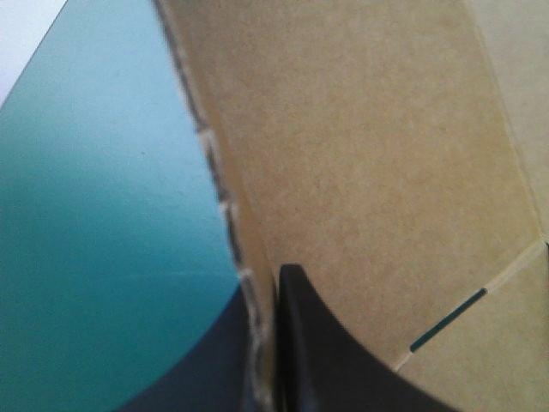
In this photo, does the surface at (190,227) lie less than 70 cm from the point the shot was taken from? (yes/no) yes
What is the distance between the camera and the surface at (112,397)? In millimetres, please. roughly 339 mm
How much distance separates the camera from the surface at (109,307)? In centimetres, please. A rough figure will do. roughly 36 cm
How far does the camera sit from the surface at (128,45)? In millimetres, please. roughly 423 mm
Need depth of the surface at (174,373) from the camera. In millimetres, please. roughly 69 mm
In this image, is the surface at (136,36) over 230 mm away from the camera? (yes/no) yes
